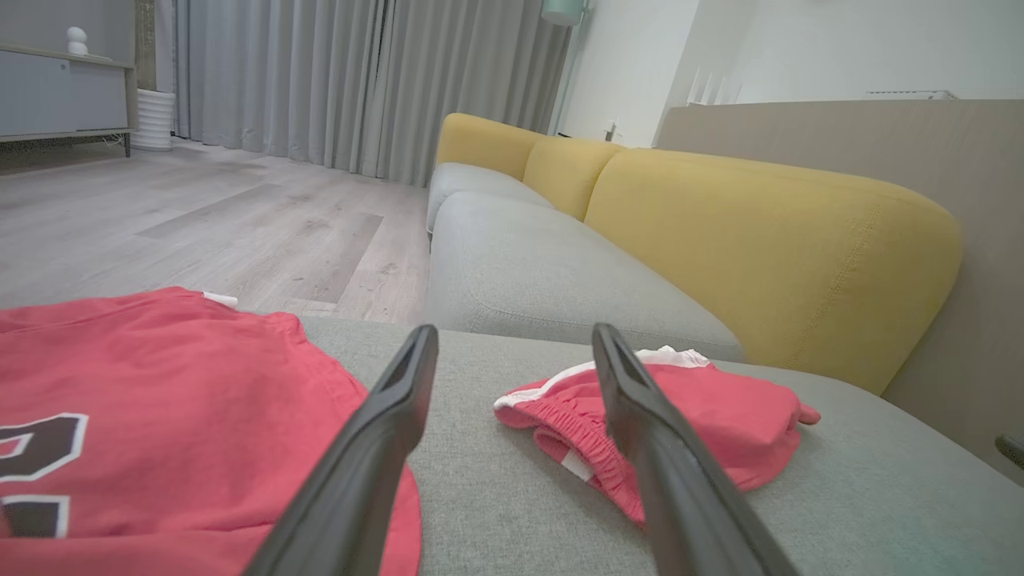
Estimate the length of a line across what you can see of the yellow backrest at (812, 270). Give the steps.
Real span: about 109.2 cm
Opposite edges: (586, 215), (942, 303)
Apparent span = sqrt((942 - 586)^2 + (303 - 215)^2) = 367 px
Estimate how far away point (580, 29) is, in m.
2.994
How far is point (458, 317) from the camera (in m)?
0.624
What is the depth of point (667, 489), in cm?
6.3
